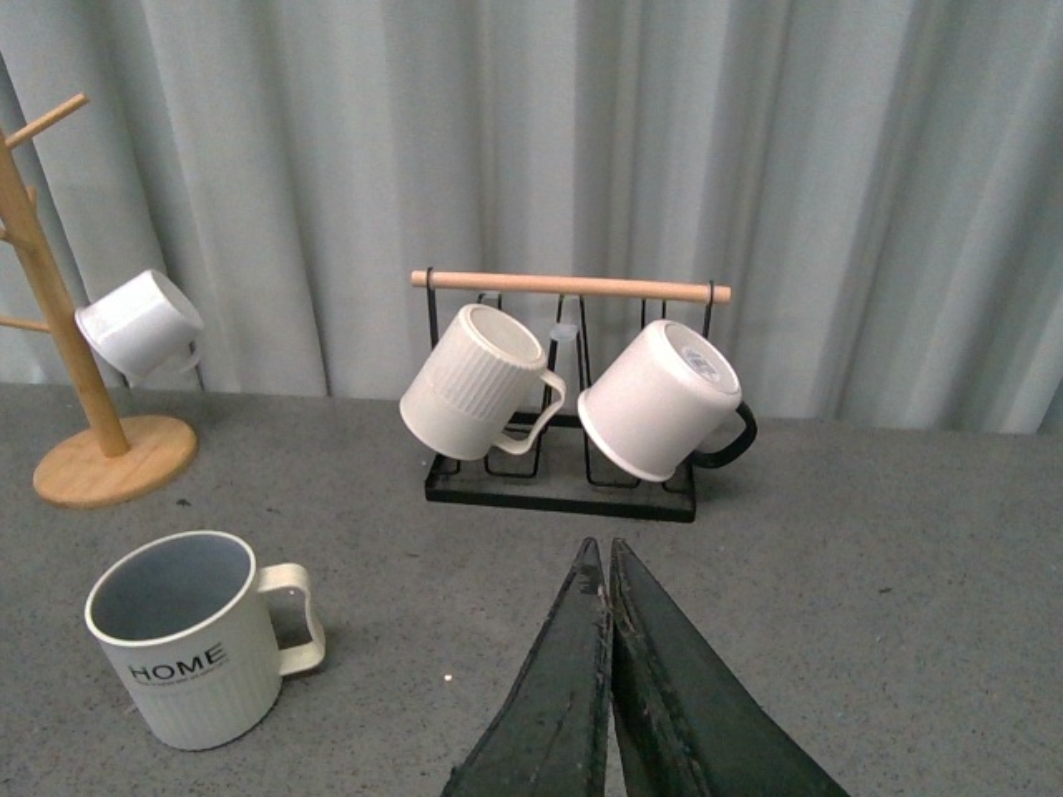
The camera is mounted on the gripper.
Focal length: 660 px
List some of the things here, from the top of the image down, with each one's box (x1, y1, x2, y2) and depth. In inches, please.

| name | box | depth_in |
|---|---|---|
| gray curtain | [0, 0, 1063, 432] | 22.5 |
| wooden mug tree | [0, 95, 198, 508] | 23.3 |
| black metal drying rack | [424, 269, 756, 523] | 23.2 |
| white mug | [75, 271, 204, 384] | 20.8 |
| white mug | [400, 304, 566, 460] | 19.0 |
| white mug | [578, 319, 756, 482] | 17.7 |
| white mug | [85, 530, 326, 751] | 15.0 |

